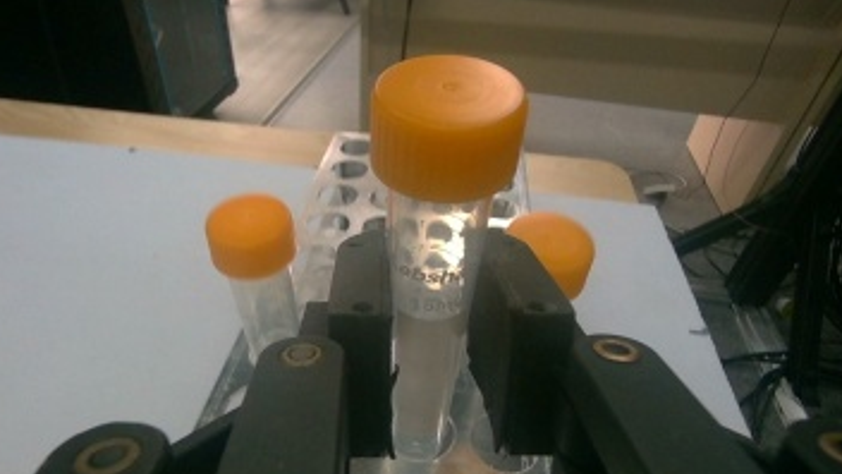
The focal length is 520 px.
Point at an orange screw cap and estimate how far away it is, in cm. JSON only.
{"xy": [558, 240], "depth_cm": 11.9}
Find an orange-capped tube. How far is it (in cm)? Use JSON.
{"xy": [249, 226], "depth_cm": 12.3}
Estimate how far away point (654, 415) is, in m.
0.060
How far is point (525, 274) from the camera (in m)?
0.084
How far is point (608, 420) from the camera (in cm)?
6.2
